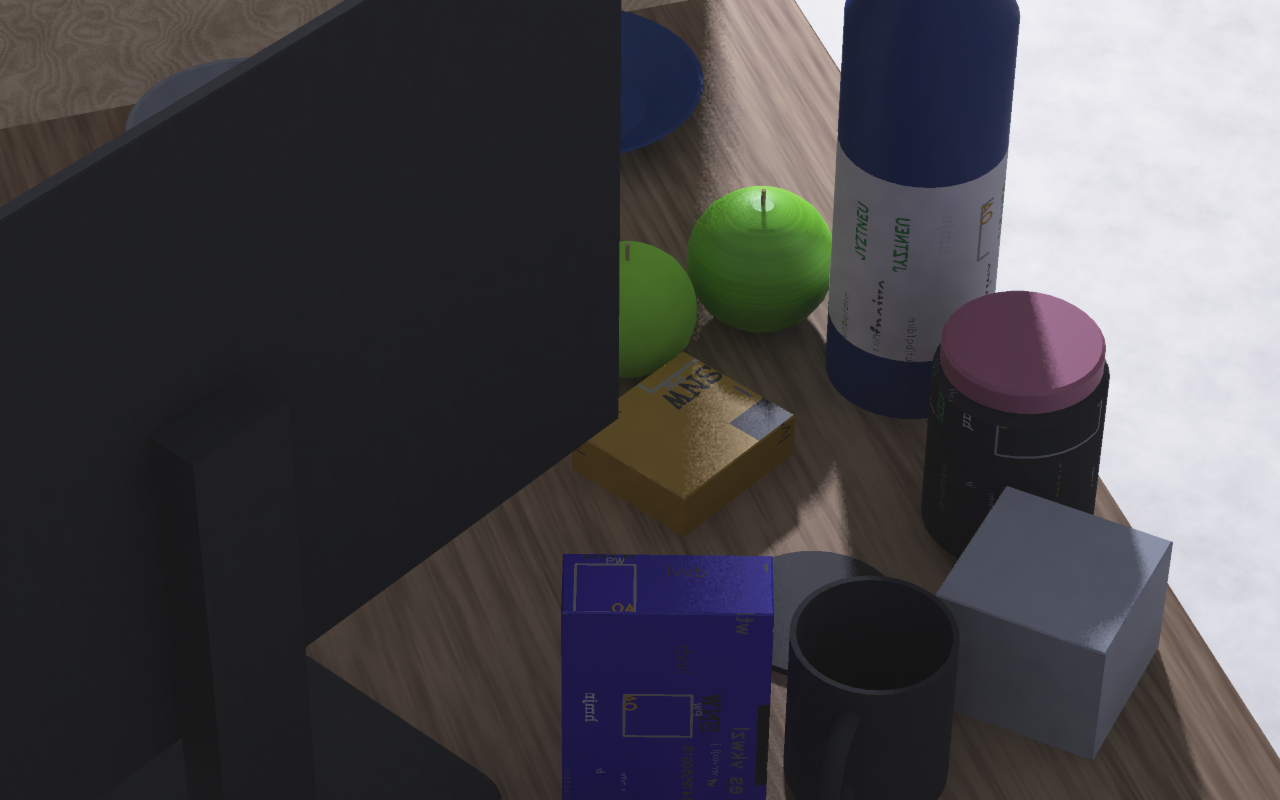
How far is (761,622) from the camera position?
65.37 inches

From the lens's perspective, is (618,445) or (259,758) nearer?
(259,758)

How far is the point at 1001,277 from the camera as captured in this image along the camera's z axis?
137.16 inches

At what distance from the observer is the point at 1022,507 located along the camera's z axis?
1.84 m

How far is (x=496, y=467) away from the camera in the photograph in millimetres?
1785

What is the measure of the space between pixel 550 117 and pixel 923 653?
322mm

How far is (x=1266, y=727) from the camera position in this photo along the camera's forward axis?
3049mm

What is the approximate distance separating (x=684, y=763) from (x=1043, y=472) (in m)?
0.27

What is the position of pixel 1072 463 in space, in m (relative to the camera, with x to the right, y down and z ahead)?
(0.214, 0.031, 1.869)

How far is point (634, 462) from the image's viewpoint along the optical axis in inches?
76.17

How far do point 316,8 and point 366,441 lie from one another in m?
0.78

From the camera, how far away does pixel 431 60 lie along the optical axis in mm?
1599

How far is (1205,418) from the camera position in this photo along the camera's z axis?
3336 millimetres

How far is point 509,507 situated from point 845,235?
0.734 feet

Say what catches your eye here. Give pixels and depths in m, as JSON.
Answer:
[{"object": "box", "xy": [1054, 619], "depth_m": 1.785}]

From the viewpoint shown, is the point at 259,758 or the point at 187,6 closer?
the point at 259,758

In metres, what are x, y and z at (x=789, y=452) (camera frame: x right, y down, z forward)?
(0.078, 0.028, 1.978)
